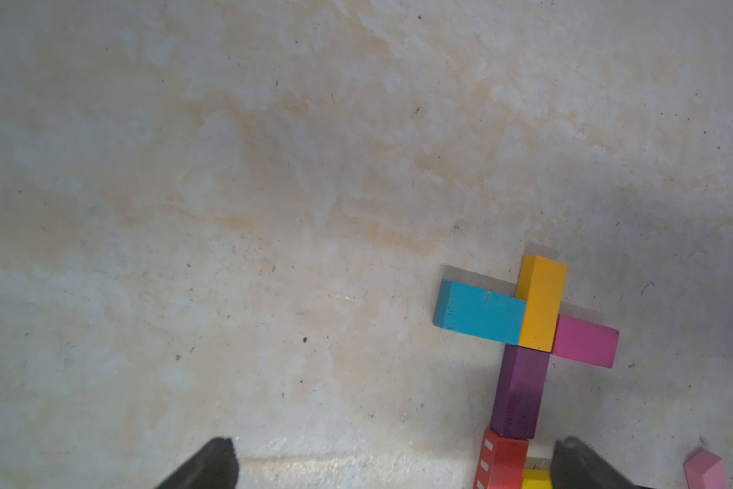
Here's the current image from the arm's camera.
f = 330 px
Based on this photo, what's the distance between the purple block at pixel column 518, row 398 and the red block at pixel column 498, row 478 (cm)? Don't use digits.
Five centimetres.
What distance is the red block at pixel column 498, row 478 from the camera at (cm)? Don't use digits.
Twenty-two centimetres.
How wide must the gripper open to fit around the purple block at pixel column 518, row 398 (cm)? Don't use digits.
Three centimetres.
